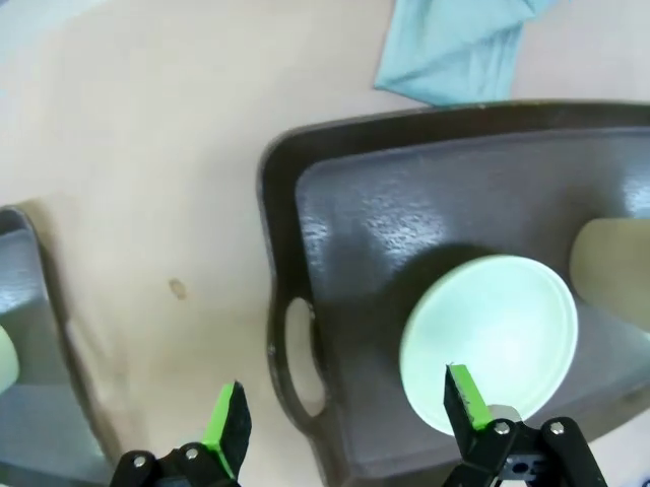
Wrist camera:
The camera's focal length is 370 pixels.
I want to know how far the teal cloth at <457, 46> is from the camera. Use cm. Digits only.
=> 21.8
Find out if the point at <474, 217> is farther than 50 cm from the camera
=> No
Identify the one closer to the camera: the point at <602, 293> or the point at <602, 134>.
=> point at <602, 293>
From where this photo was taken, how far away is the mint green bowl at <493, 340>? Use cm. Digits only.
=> 20.4
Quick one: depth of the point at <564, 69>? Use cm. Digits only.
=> 23.9
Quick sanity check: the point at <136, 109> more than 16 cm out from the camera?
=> Yes
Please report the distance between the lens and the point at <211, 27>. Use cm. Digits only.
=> 20.4
